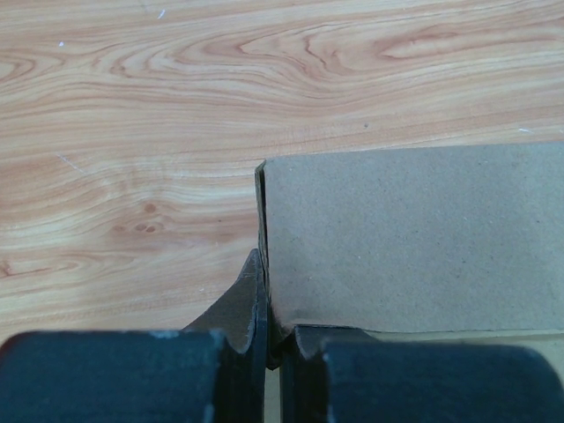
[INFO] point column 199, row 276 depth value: 18.5cm.
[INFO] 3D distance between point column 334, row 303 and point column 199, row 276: 11.5cm.
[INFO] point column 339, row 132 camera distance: 20.7cm.
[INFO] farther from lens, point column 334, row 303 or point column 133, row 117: Point column 133, row 117.
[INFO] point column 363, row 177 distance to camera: 9.5cm.
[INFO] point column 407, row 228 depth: 8.9cm.
